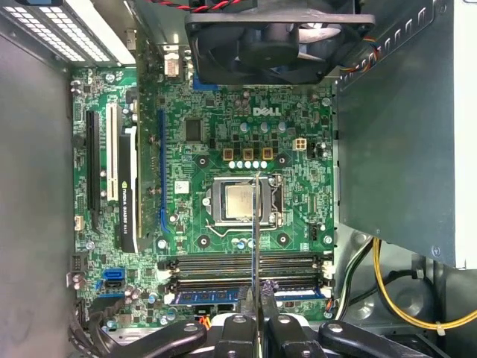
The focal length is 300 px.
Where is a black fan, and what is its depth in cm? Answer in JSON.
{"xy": [280, 41], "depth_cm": 16.6}
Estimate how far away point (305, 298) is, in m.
0.260
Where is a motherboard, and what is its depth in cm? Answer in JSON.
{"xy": [176, 152], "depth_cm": 27.7}
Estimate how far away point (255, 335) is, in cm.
10.6
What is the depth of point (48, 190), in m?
0.241
